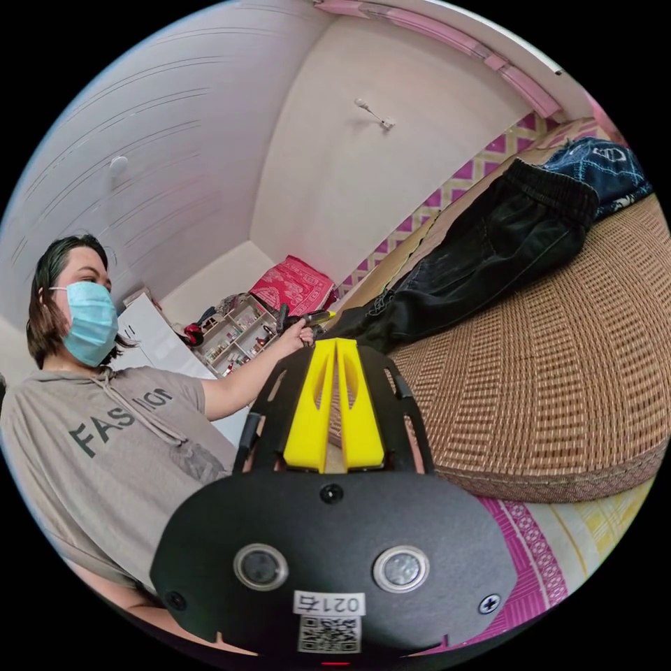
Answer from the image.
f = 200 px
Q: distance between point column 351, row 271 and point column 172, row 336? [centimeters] I get 287.6 cm.
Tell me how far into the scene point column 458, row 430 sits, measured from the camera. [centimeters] It's 23.1 cm away.
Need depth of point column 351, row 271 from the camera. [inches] Its depth is about 118.2 in.
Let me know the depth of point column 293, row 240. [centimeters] Point column 293, row 240 sits about 315.7 cm away.
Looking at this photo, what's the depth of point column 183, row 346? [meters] It's 2.303 m away.
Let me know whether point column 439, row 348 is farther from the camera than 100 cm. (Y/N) N.
